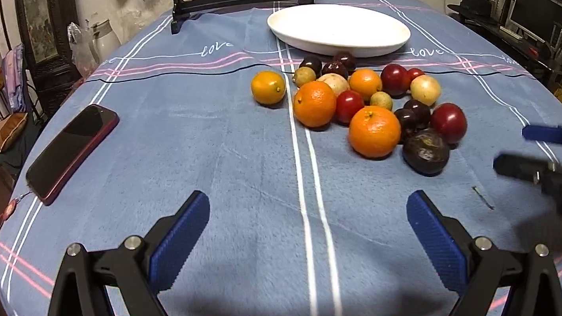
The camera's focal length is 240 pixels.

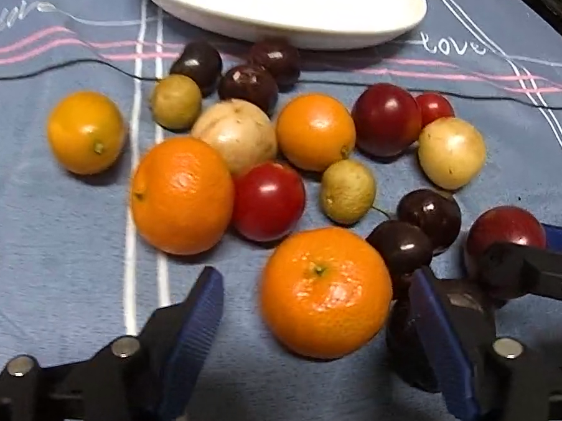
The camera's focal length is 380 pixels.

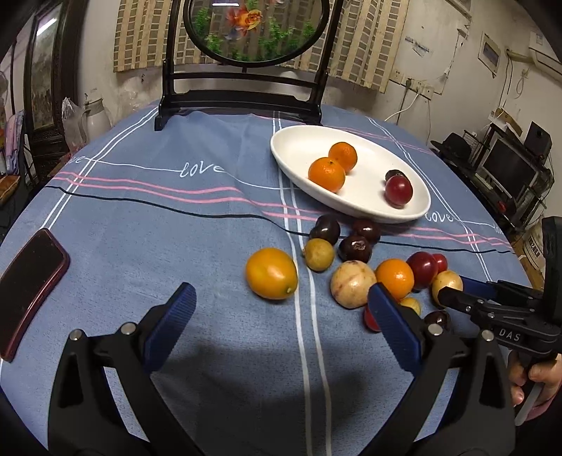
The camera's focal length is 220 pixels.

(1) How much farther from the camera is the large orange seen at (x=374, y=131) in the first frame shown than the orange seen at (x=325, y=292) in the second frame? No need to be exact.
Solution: 8 cm.
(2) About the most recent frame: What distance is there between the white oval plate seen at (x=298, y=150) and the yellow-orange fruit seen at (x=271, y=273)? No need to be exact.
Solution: 24 cm.
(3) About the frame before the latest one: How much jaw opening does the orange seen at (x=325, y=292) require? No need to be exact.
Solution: 4 cm.
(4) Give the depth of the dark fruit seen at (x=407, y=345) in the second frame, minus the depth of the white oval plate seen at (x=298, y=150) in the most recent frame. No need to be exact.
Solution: -21 cm.
